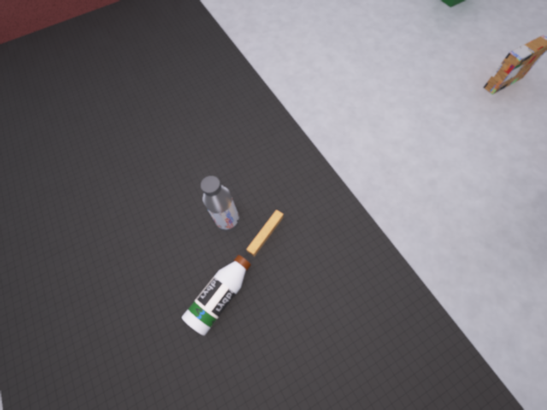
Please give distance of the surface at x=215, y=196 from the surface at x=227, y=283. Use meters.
0.149 metres
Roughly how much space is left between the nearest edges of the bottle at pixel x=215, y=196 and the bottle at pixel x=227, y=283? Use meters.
0.060 metres
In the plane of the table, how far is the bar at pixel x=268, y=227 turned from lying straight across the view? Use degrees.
55°
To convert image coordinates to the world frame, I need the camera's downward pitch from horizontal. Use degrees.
64°
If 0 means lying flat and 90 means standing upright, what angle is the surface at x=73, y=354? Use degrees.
0°
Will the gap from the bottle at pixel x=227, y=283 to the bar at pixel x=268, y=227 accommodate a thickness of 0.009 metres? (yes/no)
yes
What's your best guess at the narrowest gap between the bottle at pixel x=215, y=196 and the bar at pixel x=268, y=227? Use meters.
0.048 metres
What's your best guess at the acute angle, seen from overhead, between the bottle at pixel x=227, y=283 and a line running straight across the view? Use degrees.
54°
